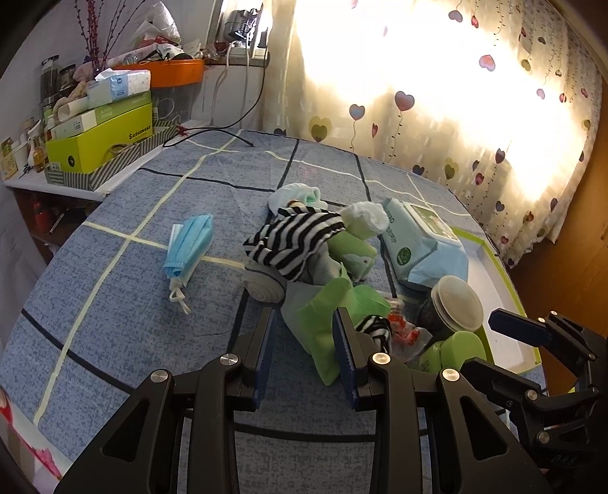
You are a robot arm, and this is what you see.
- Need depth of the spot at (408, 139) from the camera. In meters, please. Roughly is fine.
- It's roughly 0.64 meters from the lens.
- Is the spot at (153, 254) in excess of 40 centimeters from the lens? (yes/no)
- No.
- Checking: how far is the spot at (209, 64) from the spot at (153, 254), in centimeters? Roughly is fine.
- 67 centimeters or so.
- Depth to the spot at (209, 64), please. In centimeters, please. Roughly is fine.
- 52 centimeters.
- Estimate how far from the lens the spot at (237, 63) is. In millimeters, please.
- 538 millimeters.
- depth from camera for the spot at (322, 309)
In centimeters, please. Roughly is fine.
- Roughly 16 centimeters.
